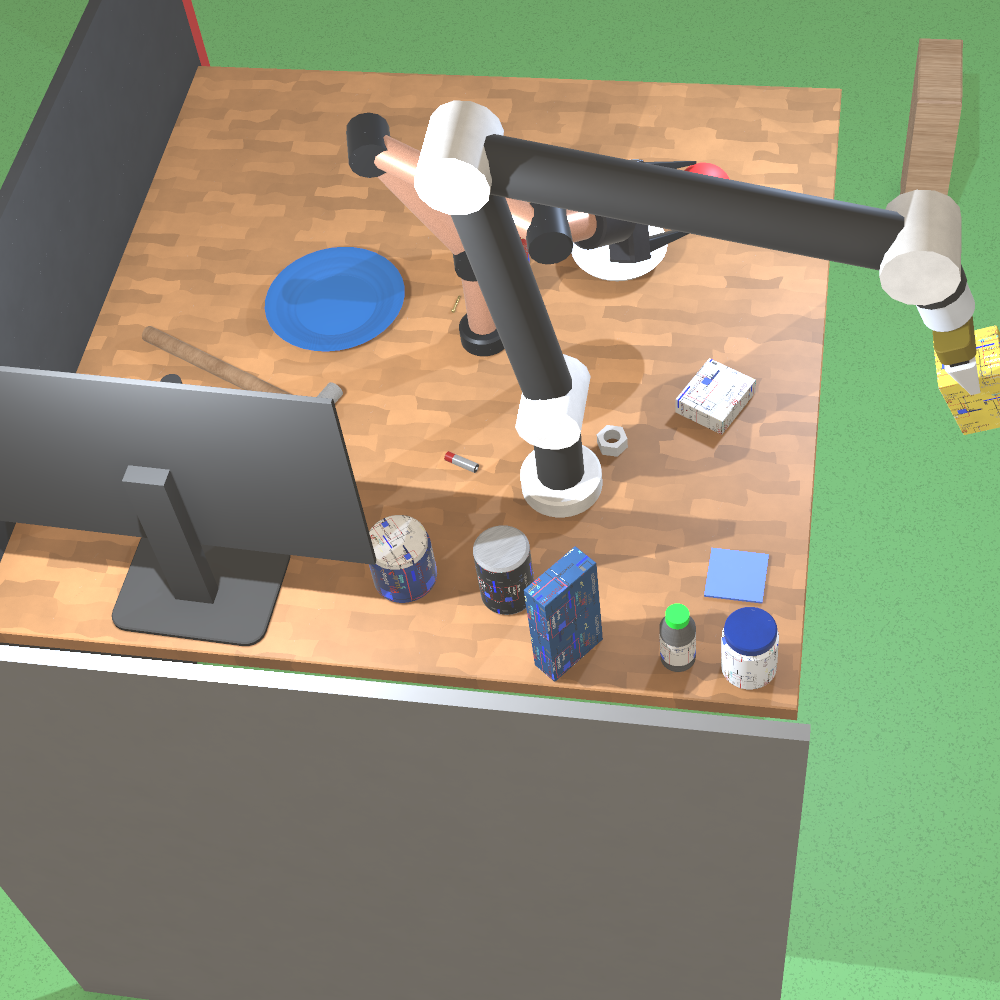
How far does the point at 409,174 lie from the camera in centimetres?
220.4

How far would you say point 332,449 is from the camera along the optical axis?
6.595 feet

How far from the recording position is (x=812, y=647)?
314.0cm

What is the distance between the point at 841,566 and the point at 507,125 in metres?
1.062

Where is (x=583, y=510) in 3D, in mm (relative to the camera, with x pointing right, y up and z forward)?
(115, -15, 2354)

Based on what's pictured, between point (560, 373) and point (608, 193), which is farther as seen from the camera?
point (560, 373)

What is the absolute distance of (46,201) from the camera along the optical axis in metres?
2.459

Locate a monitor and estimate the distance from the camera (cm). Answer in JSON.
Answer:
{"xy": [183, 490], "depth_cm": 214.8}

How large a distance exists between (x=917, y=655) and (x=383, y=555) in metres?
1.285

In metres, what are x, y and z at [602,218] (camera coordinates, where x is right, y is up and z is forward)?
(0.132, 0.362, 2.192)

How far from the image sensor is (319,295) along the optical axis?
264.7 centimetres

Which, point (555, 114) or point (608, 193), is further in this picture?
point (555, 114)

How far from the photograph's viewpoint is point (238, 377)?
253.5 centimetres

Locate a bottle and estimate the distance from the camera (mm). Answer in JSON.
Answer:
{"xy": [677, 639], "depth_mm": 2137}

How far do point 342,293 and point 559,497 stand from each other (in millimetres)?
550

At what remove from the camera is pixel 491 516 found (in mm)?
2371

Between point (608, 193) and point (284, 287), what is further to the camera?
point (284, 287)

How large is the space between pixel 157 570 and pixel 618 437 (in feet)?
2.207

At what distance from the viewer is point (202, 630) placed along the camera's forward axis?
229.2 cm
